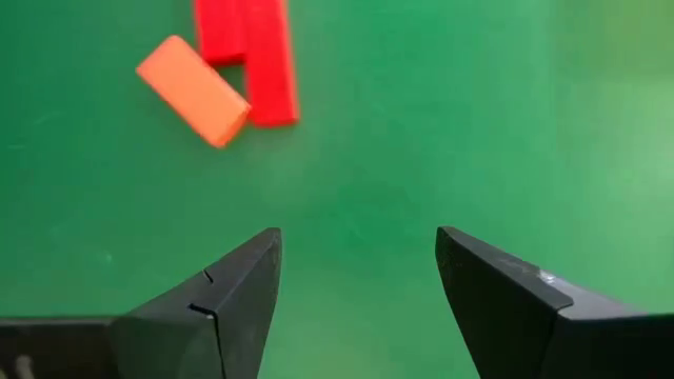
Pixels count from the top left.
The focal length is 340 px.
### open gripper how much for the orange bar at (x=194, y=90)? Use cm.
3.5

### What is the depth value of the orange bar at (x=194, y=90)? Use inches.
8.1

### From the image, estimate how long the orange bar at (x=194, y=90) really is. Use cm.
7.0

